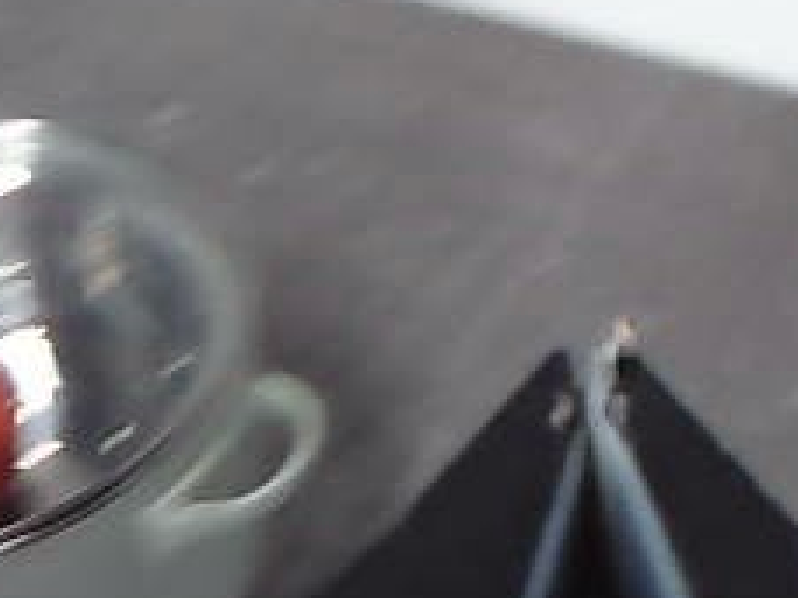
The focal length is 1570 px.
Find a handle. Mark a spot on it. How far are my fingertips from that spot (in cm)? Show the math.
Where the fingertips would meet: pixel (590, 390), depth ~ 13.4 cm
Handle: pixel (257, 466), depth ~ 57.1 cm
Ahead = object depth - fingertip depth = 57.1 - 13.4 = 43.7 cm
Right of the fingertips ~ -12.1 cm
Down from the fingertips ~ 11.2 cm
Distance = sqrt(ahead**2 + right**2 + down**2) = sqrt(43.7**2 + (-12.1)**2 + 11.2**2) = 46.7 cm
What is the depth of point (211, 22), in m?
1.01
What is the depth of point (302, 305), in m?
0.79
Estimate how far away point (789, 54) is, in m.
0.99
